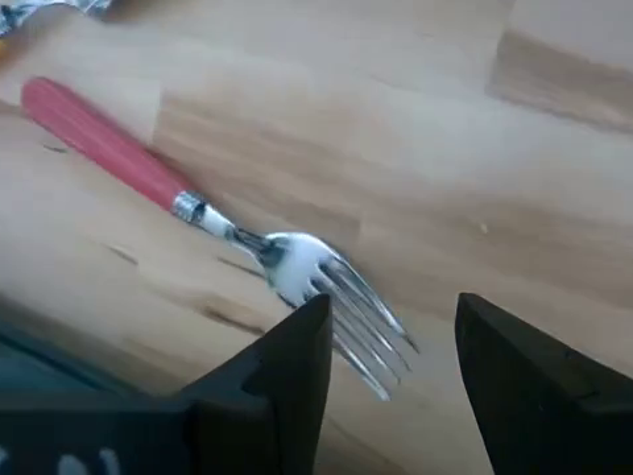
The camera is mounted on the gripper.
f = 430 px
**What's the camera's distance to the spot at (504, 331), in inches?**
3.0

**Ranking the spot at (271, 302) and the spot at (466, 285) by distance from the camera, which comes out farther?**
spot at (271, 302)

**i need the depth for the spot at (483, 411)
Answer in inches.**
3.3

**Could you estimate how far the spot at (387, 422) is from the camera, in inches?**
5.2

